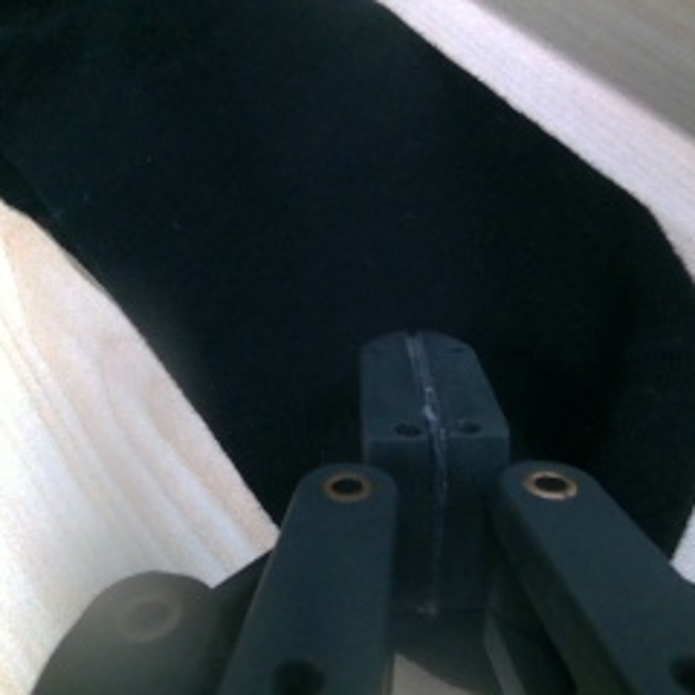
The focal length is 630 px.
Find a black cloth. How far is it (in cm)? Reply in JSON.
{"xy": [296, 189], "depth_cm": 11.9}
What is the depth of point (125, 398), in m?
0.124
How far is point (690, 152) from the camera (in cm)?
12.2
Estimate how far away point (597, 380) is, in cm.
10.0
